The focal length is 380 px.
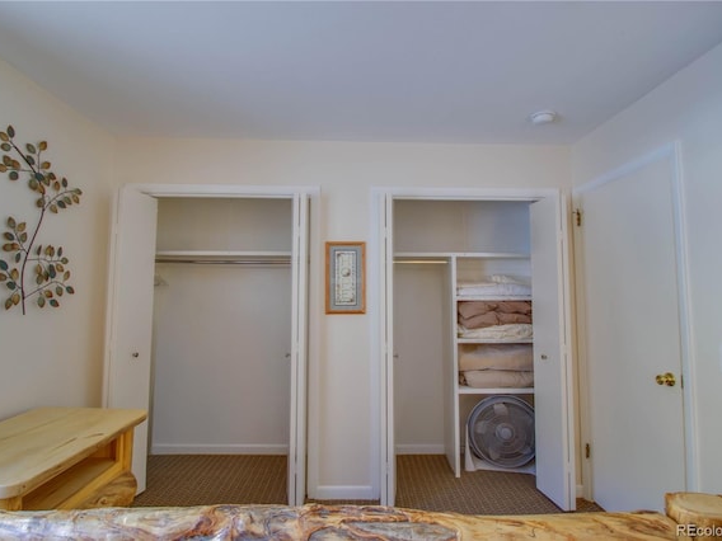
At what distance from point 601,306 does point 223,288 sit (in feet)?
9.19

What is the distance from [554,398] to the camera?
2.47 meters

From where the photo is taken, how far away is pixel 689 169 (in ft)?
5.82

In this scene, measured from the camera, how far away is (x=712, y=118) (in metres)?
1.67

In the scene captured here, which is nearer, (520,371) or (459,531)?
(459,531)

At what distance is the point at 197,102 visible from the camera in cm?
208

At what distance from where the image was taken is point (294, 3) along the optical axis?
1371 mm

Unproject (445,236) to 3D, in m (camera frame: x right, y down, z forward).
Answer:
(0.73, -0.29, 3.35)

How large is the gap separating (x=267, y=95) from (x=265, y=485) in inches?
99.3

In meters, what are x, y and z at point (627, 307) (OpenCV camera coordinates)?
(1.48, 0.21, 2.16)

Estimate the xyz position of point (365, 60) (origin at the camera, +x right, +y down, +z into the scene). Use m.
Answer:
(0.02, -0.94, 1.71)

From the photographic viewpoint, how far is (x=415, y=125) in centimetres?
237

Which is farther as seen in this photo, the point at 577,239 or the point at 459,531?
the point at 577,239

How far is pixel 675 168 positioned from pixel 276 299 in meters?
2.73

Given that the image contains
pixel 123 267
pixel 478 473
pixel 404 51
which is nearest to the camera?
pixel 404 51

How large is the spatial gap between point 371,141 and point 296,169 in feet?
1.81

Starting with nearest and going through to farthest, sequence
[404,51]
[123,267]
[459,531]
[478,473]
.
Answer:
[459,531], [404,51], [123,267], [478,473]

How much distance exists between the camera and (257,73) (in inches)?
71.2

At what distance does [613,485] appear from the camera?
2.28 m

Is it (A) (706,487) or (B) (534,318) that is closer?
(A) (706,487)

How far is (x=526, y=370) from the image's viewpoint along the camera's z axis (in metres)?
3.02

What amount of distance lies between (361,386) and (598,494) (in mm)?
1609

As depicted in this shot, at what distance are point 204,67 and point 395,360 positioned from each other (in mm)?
2523
